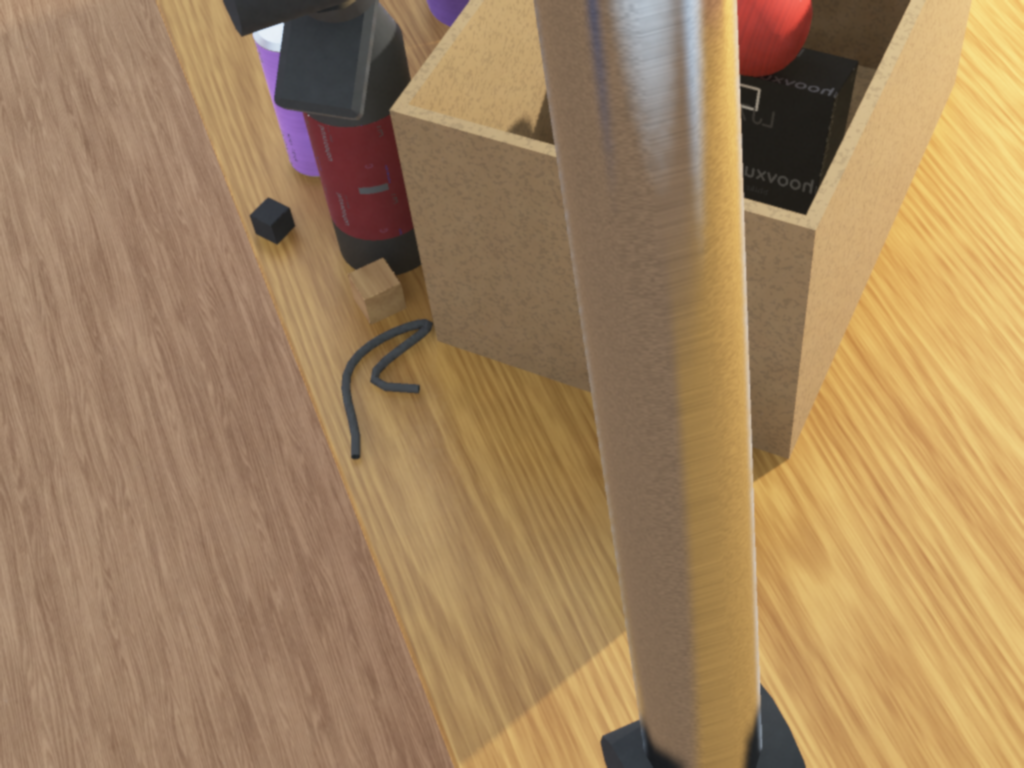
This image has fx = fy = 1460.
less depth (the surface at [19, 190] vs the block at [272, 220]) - The block at [272, 220]
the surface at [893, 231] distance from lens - 105.8 centimeters
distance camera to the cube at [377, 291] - 102.9 centimeters
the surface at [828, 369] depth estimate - 99.0 centimeters
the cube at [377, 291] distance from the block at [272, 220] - 11.7 centimeters
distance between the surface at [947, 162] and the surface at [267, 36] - 50.9 centimeters
